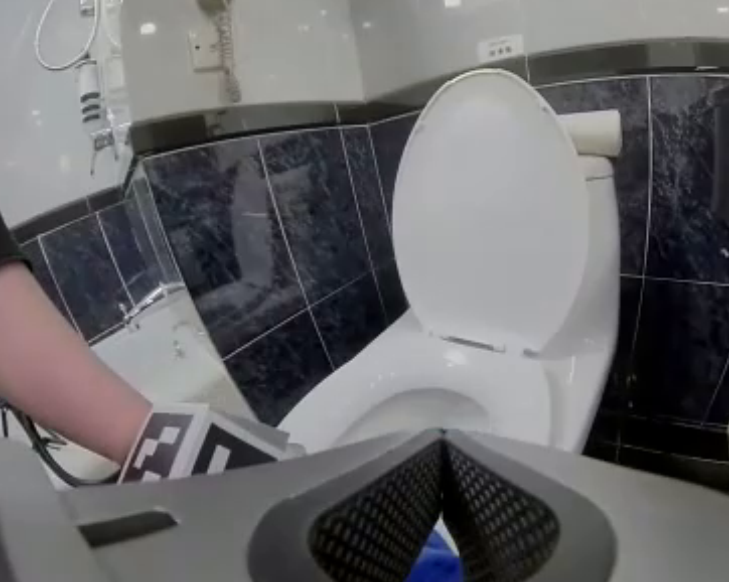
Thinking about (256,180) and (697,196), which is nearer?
(697,196)

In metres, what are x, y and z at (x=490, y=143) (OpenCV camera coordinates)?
(0.179, -0.222, 0.394)

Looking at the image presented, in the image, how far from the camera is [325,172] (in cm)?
73.5

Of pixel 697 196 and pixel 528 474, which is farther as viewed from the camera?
pixel 697 196

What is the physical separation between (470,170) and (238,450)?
451mm

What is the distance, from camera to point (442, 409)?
1.599 ft

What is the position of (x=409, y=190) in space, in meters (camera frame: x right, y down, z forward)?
(0.076, -0.181, 0.524)

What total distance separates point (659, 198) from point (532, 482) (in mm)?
621

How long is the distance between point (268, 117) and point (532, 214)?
571 mm

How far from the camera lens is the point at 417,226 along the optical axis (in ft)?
1.738

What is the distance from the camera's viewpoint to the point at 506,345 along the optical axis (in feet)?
1.418

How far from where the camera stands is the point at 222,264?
1.983 ft

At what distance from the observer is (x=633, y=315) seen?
497 mm

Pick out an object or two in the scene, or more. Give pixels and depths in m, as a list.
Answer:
- toilet [496,226]: 0.418 m

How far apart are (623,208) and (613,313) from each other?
0.217 metres

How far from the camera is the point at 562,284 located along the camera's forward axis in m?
0.354

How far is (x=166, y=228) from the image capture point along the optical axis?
0.523 metres

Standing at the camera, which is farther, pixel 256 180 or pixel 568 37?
pixel 256 180
